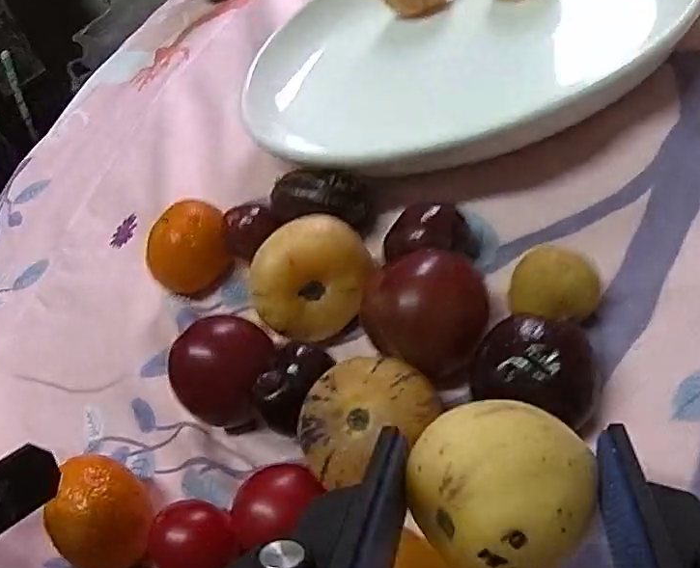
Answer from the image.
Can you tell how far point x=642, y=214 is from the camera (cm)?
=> It's 19 cm away.
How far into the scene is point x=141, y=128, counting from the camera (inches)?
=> I'd say 18 in.
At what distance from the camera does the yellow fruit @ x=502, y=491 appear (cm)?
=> 10 cm or so.
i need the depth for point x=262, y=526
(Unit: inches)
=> Roughly 6 in from the viewpoint.
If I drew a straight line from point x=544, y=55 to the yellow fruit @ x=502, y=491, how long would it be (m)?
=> roughly 0.24 m
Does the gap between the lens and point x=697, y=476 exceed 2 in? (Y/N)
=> Y
